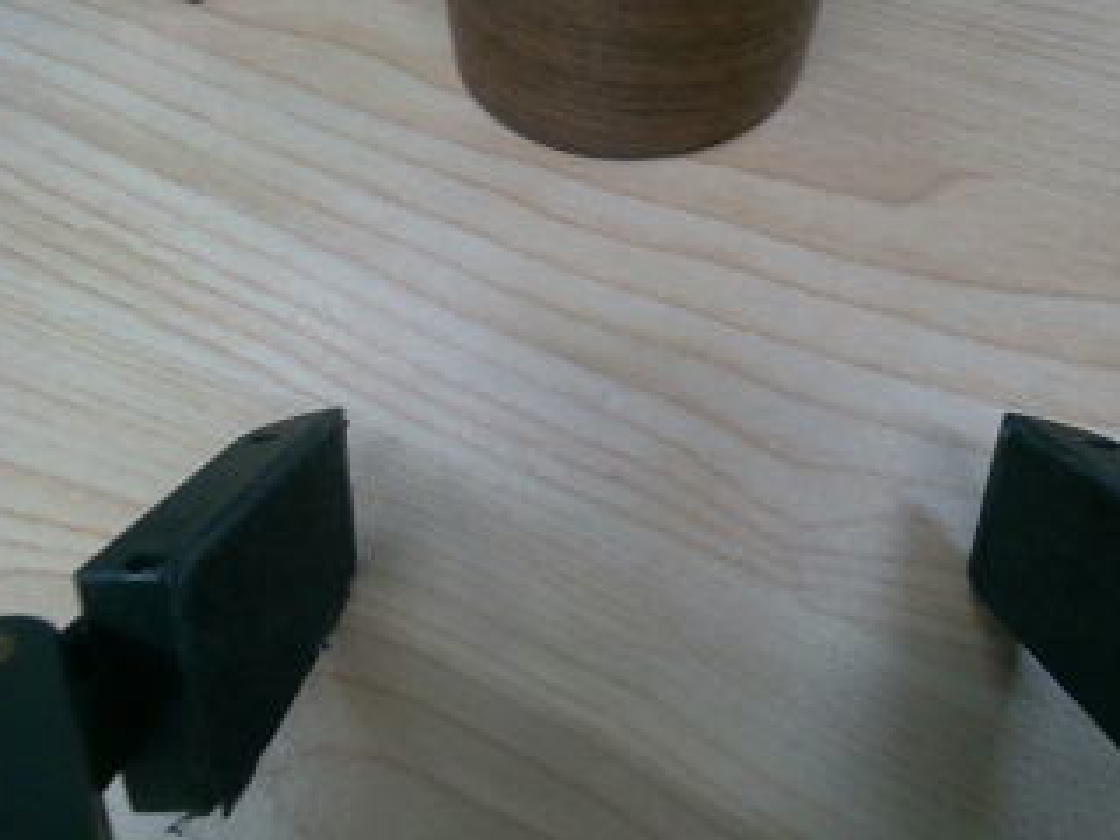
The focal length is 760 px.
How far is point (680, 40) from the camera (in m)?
0.116
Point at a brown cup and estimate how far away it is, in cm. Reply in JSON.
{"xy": [617, 78], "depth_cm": 12.1}
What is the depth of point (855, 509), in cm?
10.6
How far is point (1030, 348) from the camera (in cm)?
11.8
